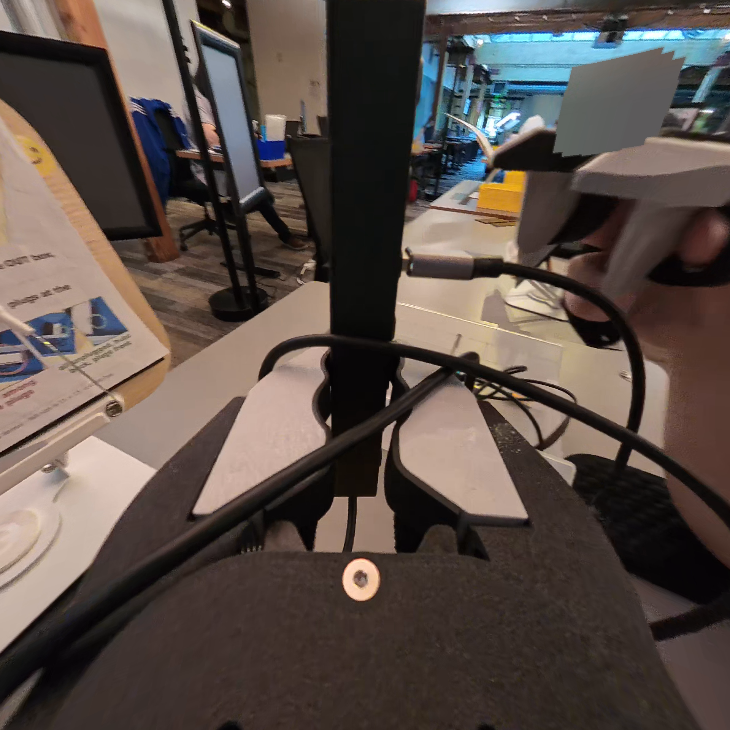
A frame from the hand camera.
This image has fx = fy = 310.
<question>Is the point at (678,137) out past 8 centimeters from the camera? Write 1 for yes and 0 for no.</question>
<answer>1</answer>
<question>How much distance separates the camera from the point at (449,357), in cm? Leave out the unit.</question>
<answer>9.8</answer>
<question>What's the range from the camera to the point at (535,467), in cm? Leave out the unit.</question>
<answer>7.3</answer>
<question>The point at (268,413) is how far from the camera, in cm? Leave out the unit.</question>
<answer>8.7</answer>
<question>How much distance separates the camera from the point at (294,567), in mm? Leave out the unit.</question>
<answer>51</answer>
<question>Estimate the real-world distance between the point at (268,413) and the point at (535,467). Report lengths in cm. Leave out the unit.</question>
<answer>7.1</answer>
